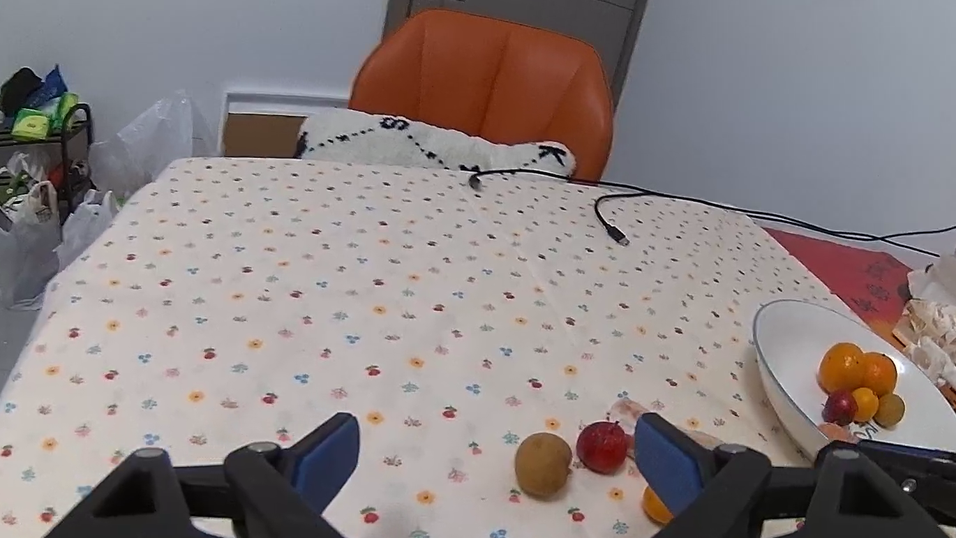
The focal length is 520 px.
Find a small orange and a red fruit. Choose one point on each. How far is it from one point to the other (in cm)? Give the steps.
Small orange: at (839, 372), depth ≈ 31.6 cm
Red fruit: at (603, 444), depth ≈ 23.4 cm
Gap in the image plane ≈ 19.8 cm
Depth gap = 31.6 - 23.4 = 8.2 cm
Total distance = √(gap in the image plane² + depth gap²) = √(19.8² + 8.2²) = 21.4 cm
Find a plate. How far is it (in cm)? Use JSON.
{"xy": [793, 333], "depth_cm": 35.8}
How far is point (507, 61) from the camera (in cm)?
91.2
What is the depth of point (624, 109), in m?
1.783
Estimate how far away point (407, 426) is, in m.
0.239
